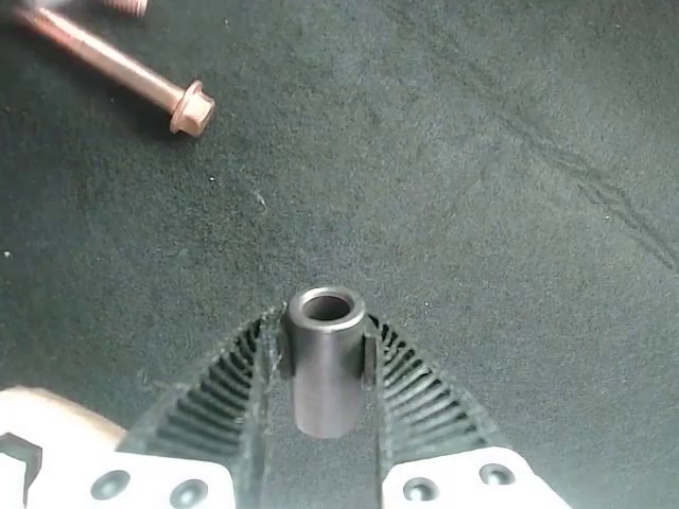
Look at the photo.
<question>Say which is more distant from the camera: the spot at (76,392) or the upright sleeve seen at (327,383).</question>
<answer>the spot at (76,392)</answer>
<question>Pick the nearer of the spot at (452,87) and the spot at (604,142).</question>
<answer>the spot at (452,87)</answer>
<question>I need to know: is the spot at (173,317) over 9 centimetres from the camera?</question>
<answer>yes</answer>
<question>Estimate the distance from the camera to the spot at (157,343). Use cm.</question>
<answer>18.4 centimetres</answer>
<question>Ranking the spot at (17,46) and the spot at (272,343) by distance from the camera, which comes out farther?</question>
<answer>the spot at (17,46)</answer>
